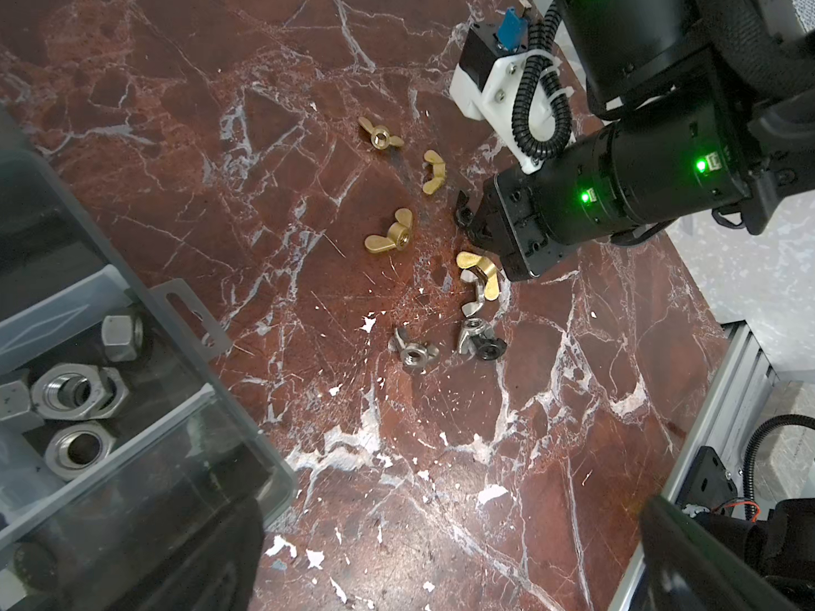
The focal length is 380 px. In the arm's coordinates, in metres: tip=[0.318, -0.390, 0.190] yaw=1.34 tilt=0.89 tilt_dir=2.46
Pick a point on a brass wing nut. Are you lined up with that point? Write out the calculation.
Brass wing nut: pixel (381, 136)
Spot straight below the gripper: (321, 468)
Offset right in the image ~ 0.022 m
Offset up in the image ~ 0.237 m
Image right, in the arm's axes = (cos(yaw), sin(yaw)) = (cos(1.34), sin(1.34)) = (0.229, 0.973)
Image up, in the arm's axes = (-sin(yaw), cos(yaw)) = (-0.973, 0.229)
Move = offset right * image right + offset up * image up = 0.022 * (0.229, 0.973) + 0.237 * (-0.973, 0.229) = (-0.226, 0.076) m
Goal = tip + move = (0.318, -0.390) + (-0.226, 0.076) = (0.092, -0.314) m
Distance to move = sqrt((-0.226)**2 + 0.076**2) = 0.238 m
Lined up (within 0.02 m)? 0.238 >= 0.02, so no
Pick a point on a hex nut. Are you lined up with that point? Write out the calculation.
Hex nut: pixel (122, 326)
Spot straight below the gripper: (321, 468)
Offset right in the image ~ -0.108 m
Offset up in the image ~ 0.069 m
Image right, in the arm's axes = (cos(yaw), sin(yaw)) = (cos(1.34), sin(1.34)) = (0.229, 0.973)
Image up, in the arm's axes = (-sin(yaw), cos(yaw)) = (-0.973, 0.229)
Move = offset right * image right + offset up * image up = -0.108 * (0.229, 0.973) + 0.069 * (-0.973, 0.229) = (-0.092, -0.089) m
Goal = tip + move = (0.318, -0.390) + (-0.092, -0.089) = (0.226, -0.479) m
Distance to move = sqrt((-0.092)**2 + (-0.089)**2) = 0.128 m
Lined up (within 0.02 m)? 0.128 >= 0.02, so no
